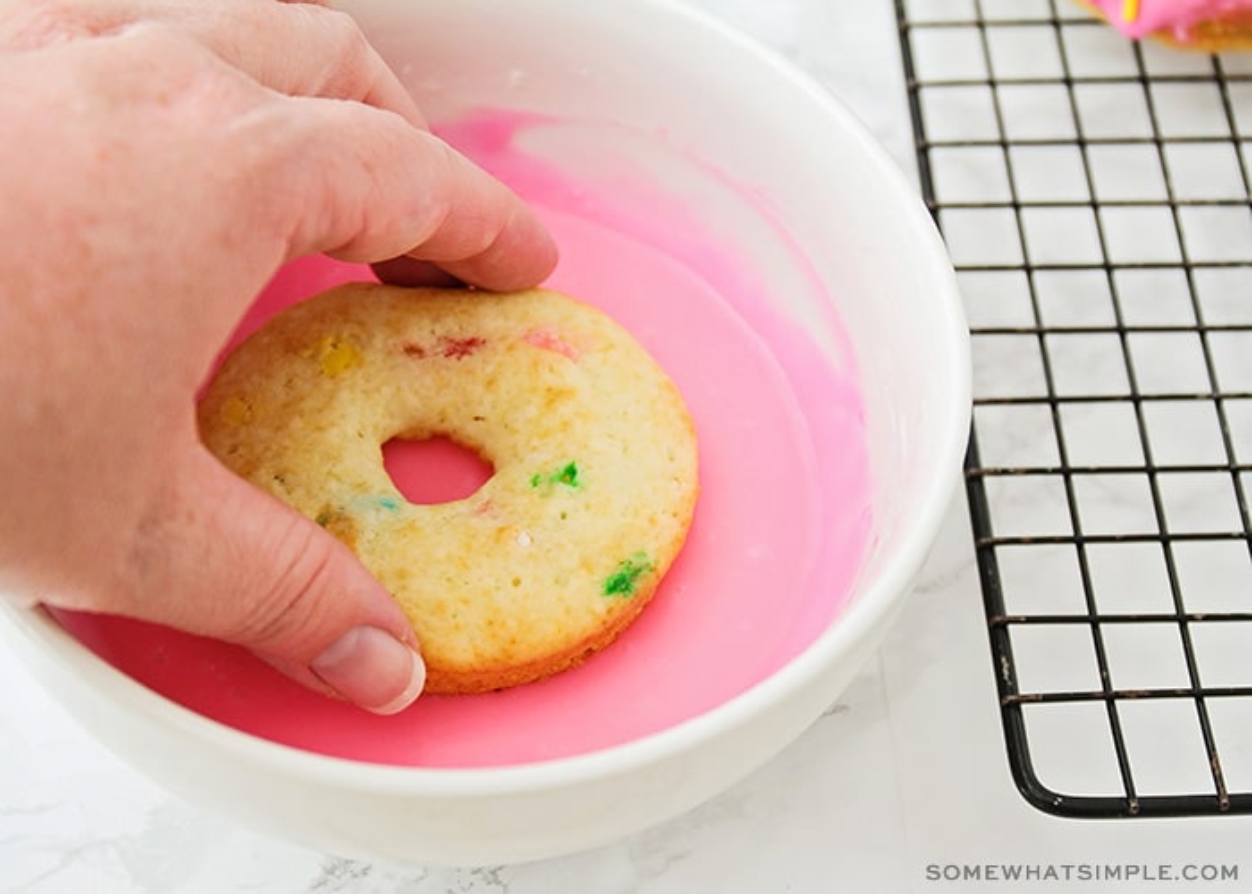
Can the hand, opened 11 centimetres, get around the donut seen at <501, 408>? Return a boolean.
true

